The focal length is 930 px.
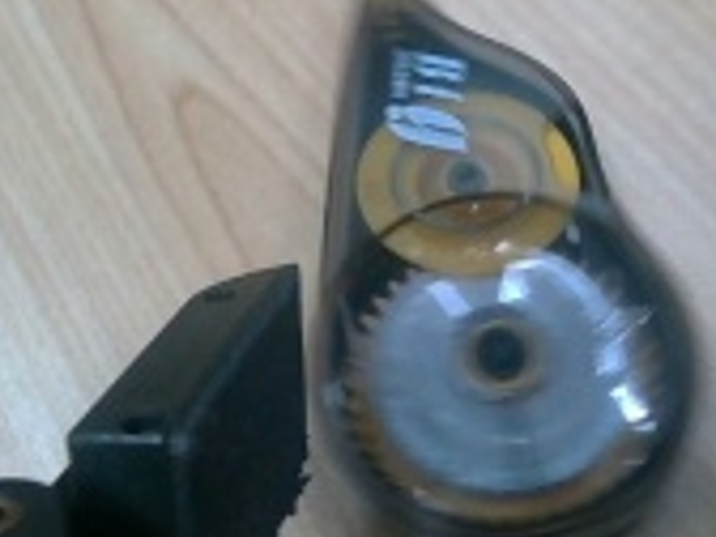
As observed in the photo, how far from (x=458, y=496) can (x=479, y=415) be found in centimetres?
1.3

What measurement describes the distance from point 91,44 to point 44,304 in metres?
0.049

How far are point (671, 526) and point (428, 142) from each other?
58 millimetres

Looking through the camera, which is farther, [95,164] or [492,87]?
[95,164]

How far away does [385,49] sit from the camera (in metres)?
0.121

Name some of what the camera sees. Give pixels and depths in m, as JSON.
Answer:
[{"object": "dispenser", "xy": [496, 347], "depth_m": 0.092}]

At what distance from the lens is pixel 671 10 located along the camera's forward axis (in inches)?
6.12

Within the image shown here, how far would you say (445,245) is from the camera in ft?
0.315

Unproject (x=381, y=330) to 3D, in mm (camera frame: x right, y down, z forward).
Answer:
(3, 6, 94)

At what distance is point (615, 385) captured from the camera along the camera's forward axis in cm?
9.0

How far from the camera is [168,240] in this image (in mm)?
145

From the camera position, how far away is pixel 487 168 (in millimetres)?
105

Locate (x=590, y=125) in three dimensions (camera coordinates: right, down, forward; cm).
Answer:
(3.7, -2.3, 14.4)

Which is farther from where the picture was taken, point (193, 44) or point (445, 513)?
point (193, 44)

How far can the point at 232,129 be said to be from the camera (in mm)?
153

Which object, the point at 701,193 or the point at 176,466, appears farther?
the point at 701,193

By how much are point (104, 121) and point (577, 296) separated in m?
0.094

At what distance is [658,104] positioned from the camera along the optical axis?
146 mm
